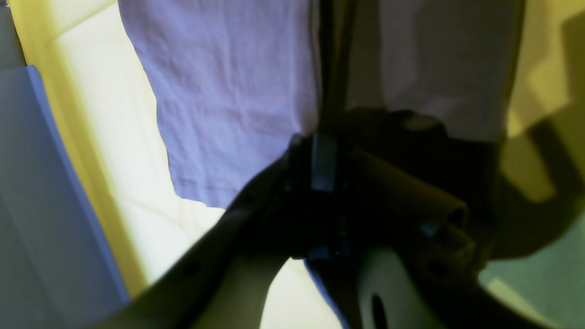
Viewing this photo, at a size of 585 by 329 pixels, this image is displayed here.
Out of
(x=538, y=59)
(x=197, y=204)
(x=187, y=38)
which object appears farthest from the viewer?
(x=197, y=204)

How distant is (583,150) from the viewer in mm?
101

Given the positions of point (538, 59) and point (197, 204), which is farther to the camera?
point (197, 204)

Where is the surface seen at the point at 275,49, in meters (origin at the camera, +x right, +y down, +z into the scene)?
(-0.010, -0.071, 0.177)

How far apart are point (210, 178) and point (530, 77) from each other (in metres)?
0.238

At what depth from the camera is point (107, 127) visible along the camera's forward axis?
14.72 inches

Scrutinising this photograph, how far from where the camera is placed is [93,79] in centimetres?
34.6

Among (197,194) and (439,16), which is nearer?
(439,16)

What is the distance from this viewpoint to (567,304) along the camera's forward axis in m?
0.125

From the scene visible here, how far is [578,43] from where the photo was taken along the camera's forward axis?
0.300 feet

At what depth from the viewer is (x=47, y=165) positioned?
1.599 feet

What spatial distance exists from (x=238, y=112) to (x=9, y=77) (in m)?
0.468

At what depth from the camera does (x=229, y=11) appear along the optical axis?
188 millimetres

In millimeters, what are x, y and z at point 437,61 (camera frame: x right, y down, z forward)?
(57, -41, 109)

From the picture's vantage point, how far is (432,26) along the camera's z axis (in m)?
0.105

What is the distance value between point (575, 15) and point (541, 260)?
0.345ft

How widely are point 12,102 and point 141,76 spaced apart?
33.5cm

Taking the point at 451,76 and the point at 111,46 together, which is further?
the point at 111,46

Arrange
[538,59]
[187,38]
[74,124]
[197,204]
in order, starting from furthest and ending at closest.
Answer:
[74,124]
[197,204]
[187,38]
[538,59]

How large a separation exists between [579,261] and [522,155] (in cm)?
5.5

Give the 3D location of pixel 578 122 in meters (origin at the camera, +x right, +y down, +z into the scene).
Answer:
(0.108, -0.016, 0.099)

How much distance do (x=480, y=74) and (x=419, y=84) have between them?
0.022m

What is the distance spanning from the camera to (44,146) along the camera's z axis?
0.483 metres
